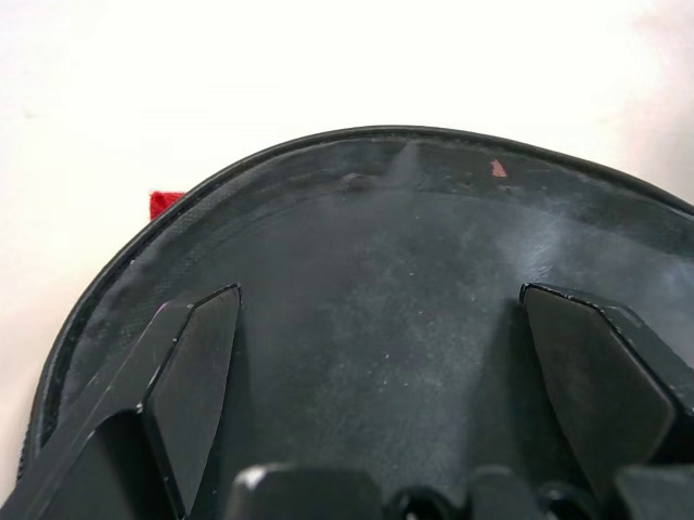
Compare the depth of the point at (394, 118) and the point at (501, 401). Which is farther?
point at (394, 118)

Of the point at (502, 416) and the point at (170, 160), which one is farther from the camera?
point at (170, 160)

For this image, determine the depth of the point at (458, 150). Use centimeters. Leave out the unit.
12.9

